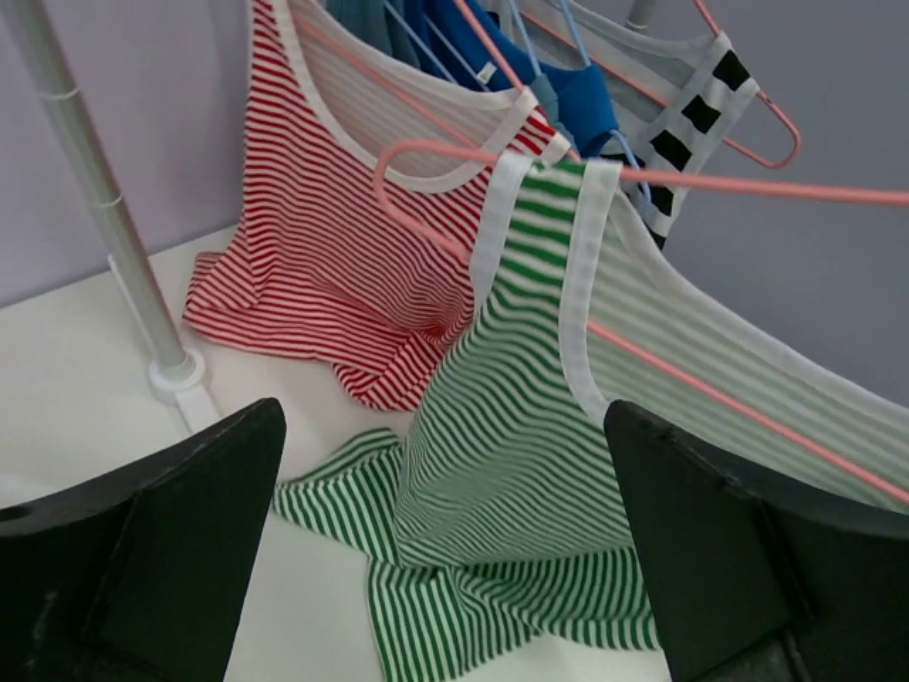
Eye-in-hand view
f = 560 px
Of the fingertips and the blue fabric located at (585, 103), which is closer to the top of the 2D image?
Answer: The blue fabric located at (585, 103) is closer to the top edge than the fingertips.
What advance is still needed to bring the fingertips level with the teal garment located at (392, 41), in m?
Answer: The teal garment located at (392, 41) is 0.435 m ahead.
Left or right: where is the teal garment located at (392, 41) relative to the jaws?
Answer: That's left.
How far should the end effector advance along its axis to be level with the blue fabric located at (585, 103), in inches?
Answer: 11.5 in in the pointing direction.
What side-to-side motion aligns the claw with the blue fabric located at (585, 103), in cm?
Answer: Something like 8.9 cm right.
